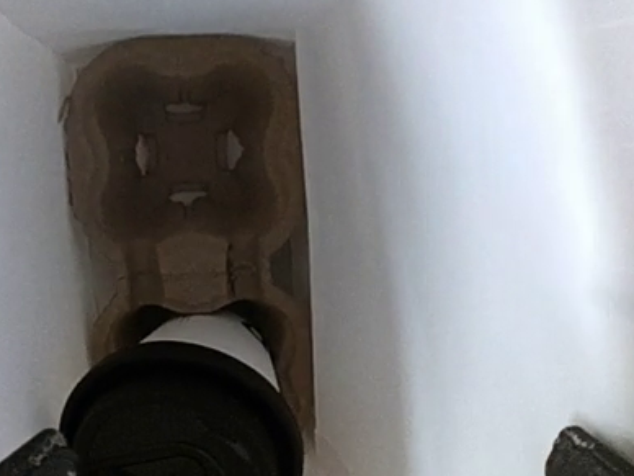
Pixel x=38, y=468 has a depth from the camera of 3.2 in.
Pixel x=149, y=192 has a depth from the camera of 9.8 in.
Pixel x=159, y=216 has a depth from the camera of 9.8 in.
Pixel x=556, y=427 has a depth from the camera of 4.1 in.
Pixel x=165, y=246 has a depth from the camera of 9.7 in.
